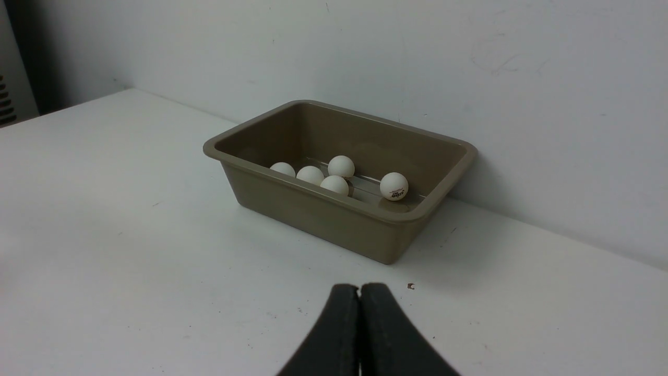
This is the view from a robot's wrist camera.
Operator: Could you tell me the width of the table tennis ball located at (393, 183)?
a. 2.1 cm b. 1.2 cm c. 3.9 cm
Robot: c
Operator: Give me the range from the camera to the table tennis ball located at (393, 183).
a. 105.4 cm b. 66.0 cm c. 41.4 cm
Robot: b
